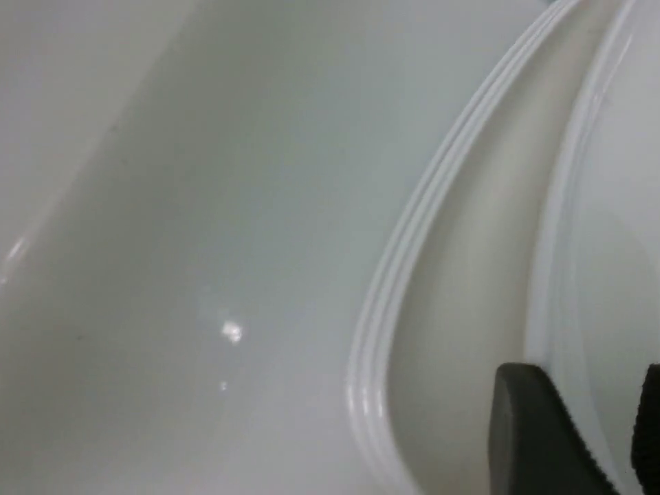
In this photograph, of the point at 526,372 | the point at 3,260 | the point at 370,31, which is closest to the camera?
the point at 526,372

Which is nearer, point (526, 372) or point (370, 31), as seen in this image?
point (526, 372)

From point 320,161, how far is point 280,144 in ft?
0.048

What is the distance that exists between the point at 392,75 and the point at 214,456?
146 millimetres

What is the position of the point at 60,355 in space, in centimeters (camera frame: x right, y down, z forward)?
(-7.4, 3.0, 17.3)

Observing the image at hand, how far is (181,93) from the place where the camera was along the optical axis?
0.203 meters

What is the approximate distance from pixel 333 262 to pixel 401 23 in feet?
0.338

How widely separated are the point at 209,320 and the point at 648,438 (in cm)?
12.6

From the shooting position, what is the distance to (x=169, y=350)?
0.185 meters

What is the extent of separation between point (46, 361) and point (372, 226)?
102mm

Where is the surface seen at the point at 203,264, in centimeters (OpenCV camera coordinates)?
(-3.9, 0.5, 19.5)

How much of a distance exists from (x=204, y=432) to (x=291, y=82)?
0.121 meters

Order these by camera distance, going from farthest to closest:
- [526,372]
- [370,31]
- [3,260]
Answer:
1. [370,31]
2. [3,260]
3. [526,372]

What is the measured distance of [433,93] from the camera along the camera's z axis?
22.9 cm

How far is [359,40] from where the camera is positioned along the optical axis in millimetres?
236

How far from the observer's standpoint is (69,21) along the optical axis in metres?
0.192

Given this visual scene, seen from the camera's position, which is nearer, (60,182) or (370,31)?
(60,182)

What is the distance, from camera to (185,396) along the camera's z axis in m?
0.183

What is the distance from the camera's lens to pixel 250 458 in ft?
0.578

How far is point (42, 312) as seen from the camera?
0.570 feet

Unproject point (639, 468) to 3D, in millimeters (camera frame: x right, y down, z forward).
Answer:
(55, 40, 110)

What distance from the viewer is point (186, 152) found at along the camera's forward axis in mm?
200
